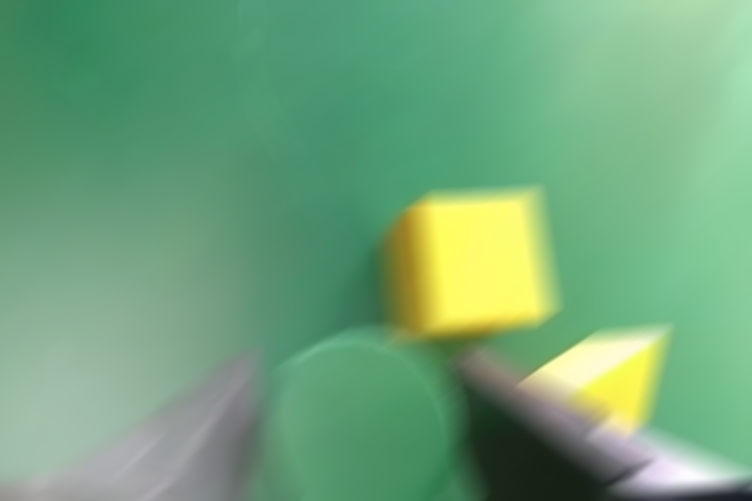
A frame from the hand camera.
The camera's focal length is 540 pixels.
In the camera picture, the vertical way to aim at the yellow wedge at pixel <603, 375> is down.
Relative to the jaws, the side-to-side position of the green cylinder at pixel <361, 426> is 0.1 inches left.
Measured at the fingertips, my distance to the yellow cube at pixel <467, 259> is 1.5 inches.
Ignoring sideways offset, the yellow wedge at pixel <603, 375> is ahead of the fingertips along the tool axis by 0.6 inches.
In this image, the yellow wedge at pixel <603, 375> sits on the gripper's right.
